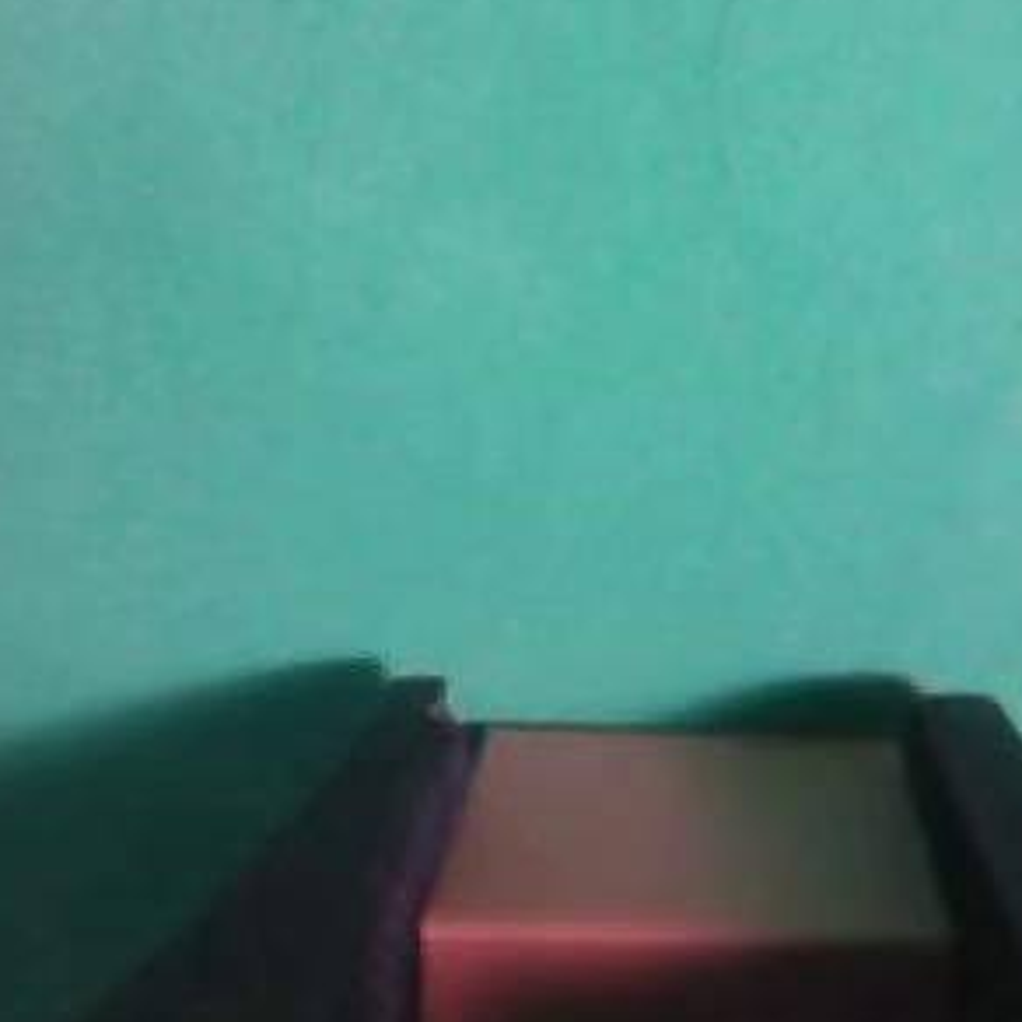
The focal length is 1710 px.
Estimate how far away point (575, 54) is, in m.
0.127
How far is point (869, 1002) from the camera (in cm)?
9.6
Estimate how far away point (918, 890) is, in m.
0.102
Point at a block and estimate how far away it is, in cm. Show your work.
Location: (680, 929)
Edge pixels: (425, 967), (950, 967)
Size in the image = 950 − 425 = 525 px
Actual size ≈ 2.9 cm
Depth = focal length × actual size / size in the image = 1710 × 2.9 / 525 = 9.4 cm
